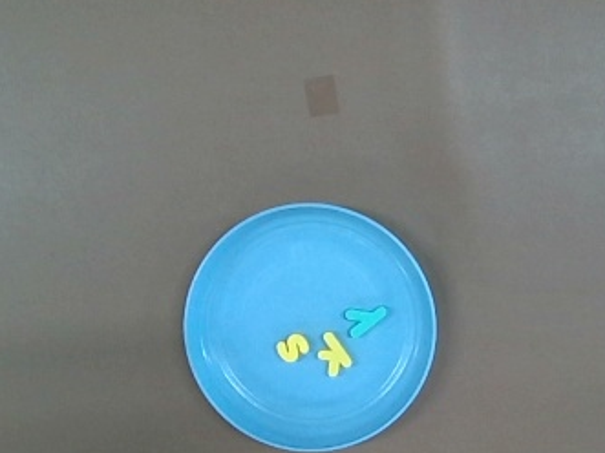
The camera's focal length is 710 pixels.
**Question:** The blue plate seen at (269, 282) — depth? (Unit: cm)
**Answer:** The camera is 57.2cm from the blue plate seen at (269, 282).

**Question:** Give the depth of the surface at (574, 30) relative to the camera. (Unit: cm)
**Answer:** Approximately 54.8cm.

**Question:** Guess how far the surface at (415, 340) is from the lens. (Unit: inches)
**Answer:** About 22.0in from the camera.

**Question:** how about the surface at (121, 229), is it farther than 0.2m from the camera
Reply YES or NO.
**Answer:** YES.

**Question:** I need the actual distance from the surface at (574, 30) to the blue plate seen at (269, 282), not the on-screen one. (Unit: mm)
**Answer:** Best guess: 313mm.

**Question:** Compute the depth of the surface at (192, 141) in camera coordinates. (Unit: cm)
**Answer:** 58.1cm from the camera.

